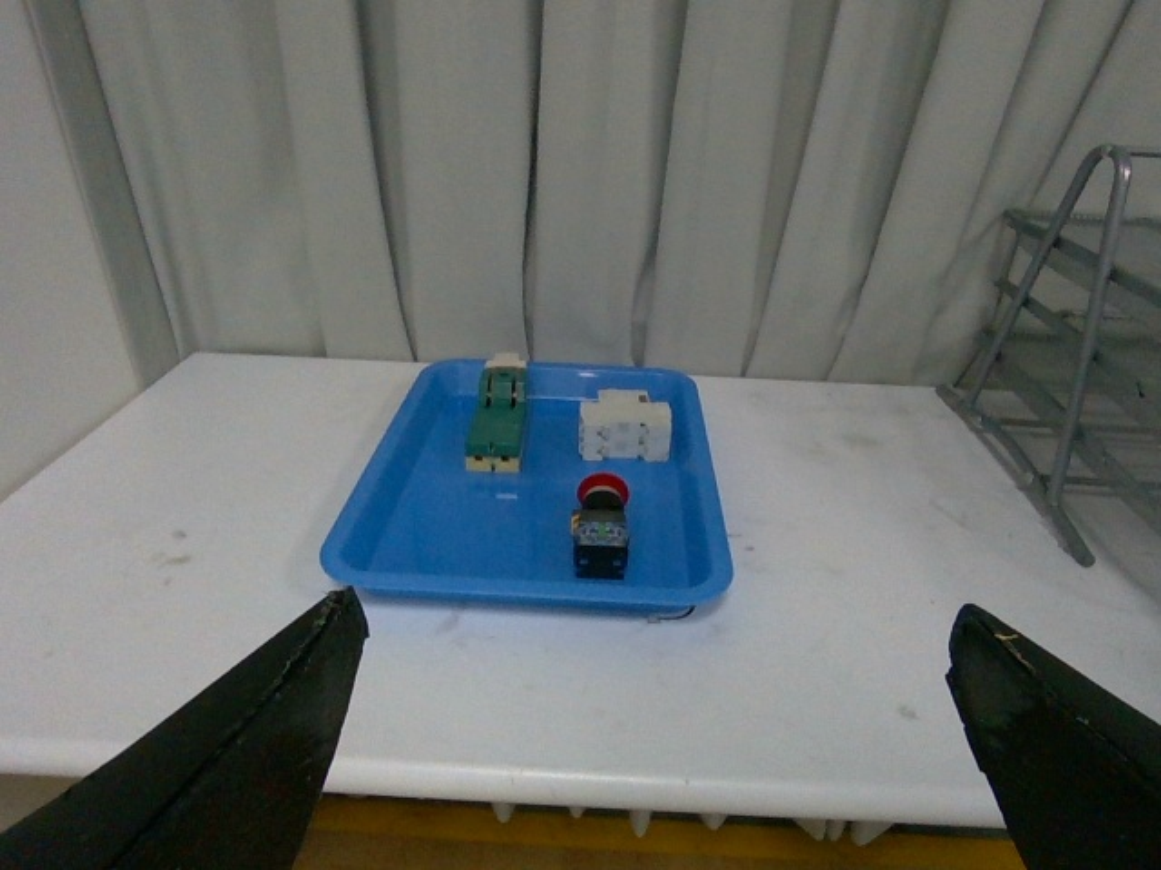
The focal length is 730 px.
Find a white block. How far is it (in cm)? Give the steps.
Location: (623, 428)
Edge pixels: (579, 425), (670, 425)
Apparent size = 670 − 579 = 91 px
True size ≈ 7.4 cm
Distance from the camera = focal length × true size ÷ apparent size = 730 × 7.4 ÷ 91 = 59.4 cm
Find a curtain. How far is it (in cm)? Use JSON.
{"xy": [545, 180], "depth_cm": 63.5}
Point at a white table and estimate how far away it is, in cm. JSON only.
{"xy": [165, 600], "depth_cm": 45.7}
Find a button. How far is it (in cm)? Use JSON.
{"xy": [601, 522], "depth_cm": 48.5}
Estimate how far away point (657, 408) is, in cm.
61.1
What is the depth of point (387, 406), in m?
0.680
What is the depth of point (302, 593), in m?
0.465
